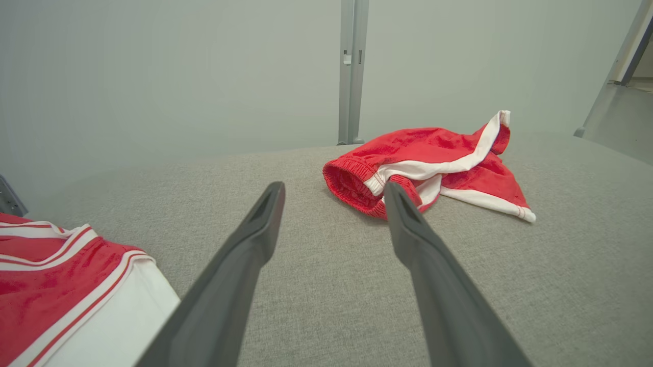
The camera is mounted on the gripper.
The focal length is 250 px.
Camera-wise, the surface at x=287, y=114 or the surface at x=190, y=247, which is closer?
surface at x=190, y=247
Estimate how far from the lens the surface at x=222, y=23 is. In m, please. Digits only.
0.515
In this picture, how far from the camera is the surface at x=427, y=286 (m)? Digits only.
0.069
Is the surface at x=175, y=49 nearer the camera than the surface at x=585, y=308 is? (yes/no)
no
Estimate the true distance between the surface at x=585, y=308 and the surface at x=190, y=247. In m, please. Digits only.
0.349
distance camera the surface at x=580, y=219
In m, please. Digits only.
0.279
